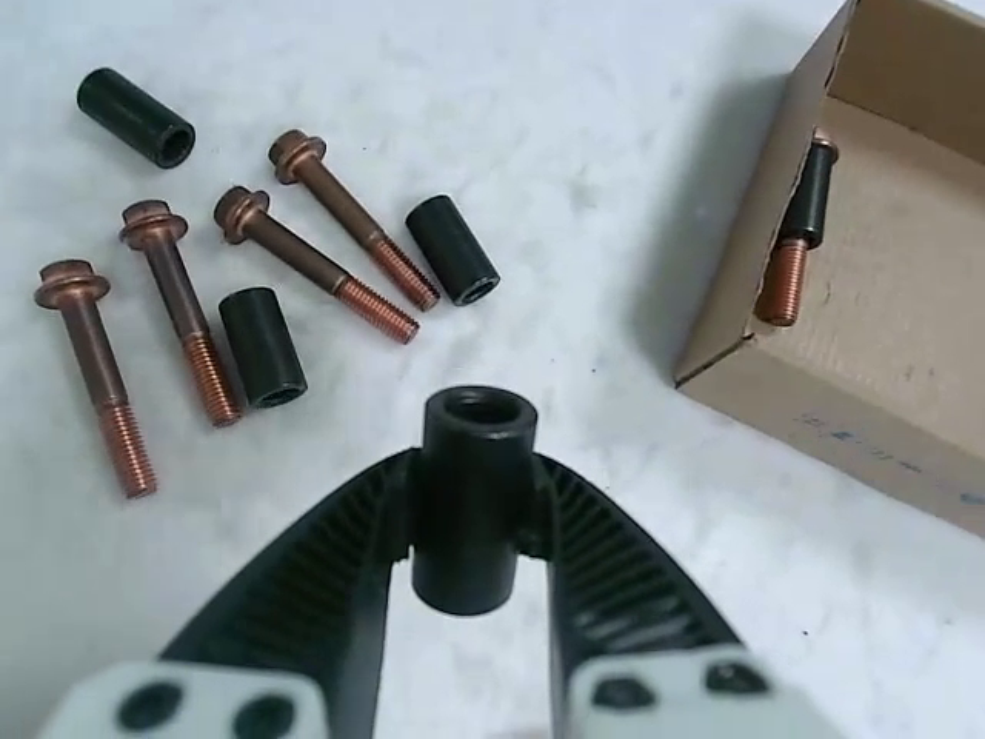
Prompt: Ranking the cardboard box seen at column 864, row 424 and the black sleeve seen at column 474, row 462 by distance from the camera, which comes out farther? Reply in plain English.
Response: Of the cardboard box seen at column 864, row 424 and the black sleeve seen at column 474, row 462, the one with the larger depth is the cardboard box.

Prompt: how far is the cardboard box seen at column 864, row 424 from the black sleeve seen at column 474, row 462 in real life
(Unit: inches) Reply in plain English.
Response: Between the black sleeve seen at column 474, row 462 and the cardboard box seen at column 864, row 424, the distance is 5 in.

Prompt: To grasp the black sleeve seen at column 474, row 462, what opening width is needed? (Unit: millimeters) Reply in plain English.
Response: The width across the black sleeve seen at column 474, row 462 works out to 24 mm.

